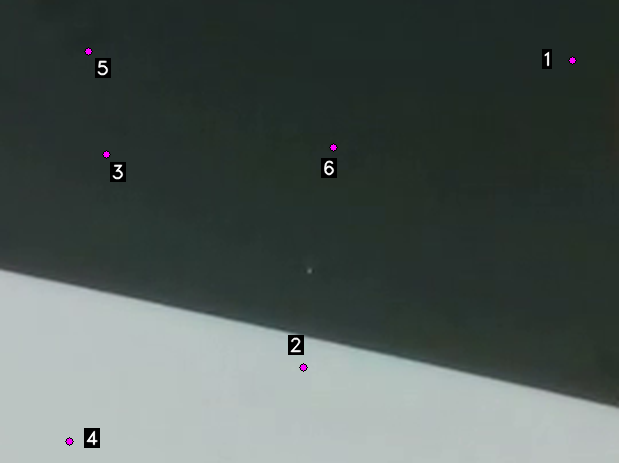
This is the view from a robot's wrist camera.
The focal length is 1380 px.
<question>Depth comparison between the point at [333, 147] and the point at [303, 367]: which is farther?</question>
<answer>point at [303, 367]</answer>
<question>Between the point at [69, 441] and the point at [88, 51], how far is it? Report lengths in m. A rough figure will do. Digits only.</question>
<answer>0.16</answer>
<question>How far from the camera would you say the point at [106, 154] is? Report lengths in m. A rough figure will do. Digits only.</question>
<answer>0.48</answer>
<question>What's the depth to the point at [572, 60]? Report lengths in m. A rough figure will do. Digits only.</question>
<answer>0.39</answer>
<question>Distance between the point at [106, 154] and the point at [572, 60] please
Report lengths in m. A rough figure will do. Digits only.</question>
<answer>0.17</answer>
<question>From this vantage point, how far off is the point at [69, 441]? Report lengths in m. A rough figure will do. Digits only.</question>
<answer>0.52</answer>
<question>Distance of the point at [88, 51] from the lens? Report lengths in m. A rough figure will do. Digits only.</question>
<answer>0.44</answer>
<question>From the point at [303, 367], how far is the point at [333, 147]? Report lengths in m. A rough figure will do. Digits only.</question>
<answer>0.12</answer>
